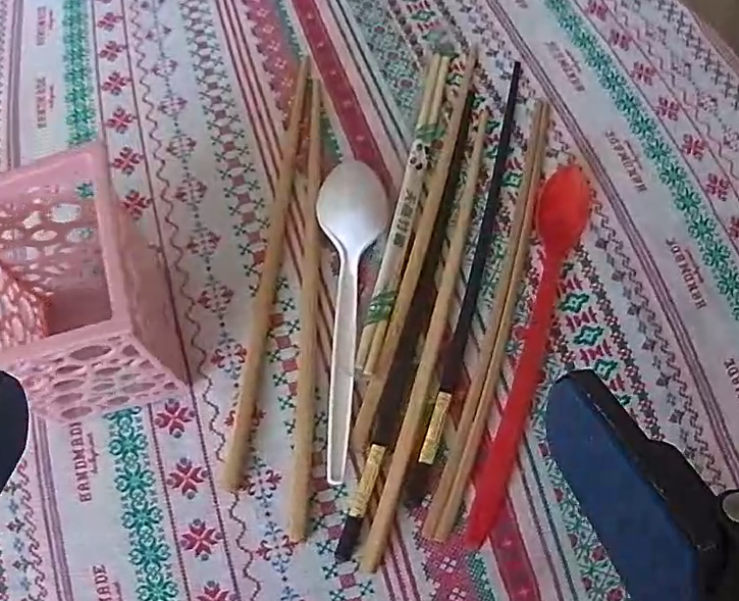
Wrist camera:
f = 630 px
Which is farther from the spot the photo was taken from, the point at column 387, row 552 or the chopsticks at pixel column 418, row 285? the chopsticks at pixel column 418, row 285
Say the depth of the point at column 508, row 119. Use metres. 0.326 m
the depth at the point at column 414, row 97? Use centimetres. 33.7 cm
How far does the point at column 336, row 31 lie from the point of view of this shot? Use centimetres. 35.1 cm
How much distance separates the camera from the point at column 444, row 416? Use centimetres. 27.0 cm
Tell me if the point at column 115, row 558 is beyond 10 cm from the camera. yes
